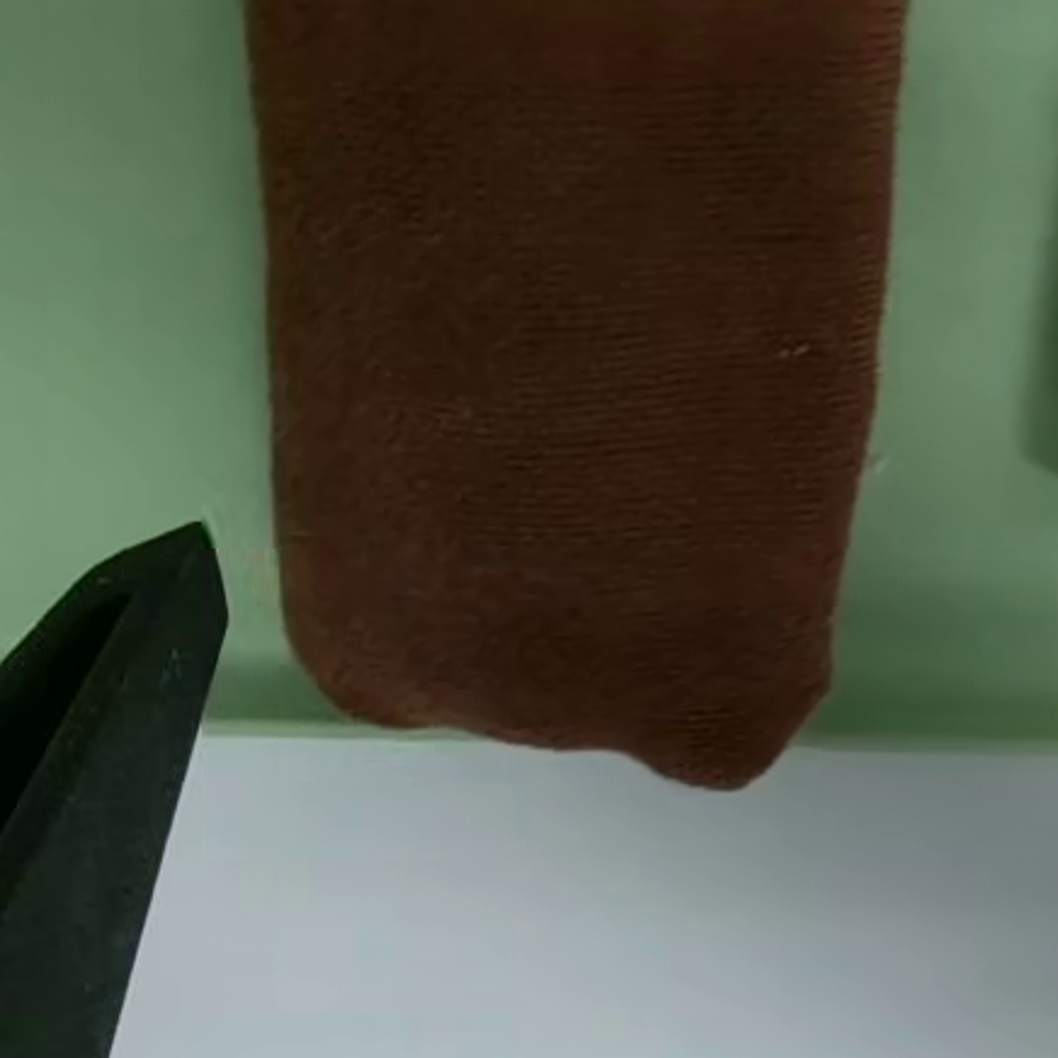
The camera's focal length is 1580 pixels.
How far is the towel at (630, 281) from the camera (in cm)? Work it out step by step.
True size ≈ 7.4 cm
Edge pixels: (265, 281), (886, 281)
Size in pixels = 886 - 265 = 621 px
Depth = focal length × true size / size in pixels = 1580 × 7.4 / 621 = 18.8 cm
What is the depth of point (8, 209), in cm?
22.7
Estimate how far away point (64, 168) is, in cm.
22.5
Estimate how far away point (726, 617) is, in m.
0.190
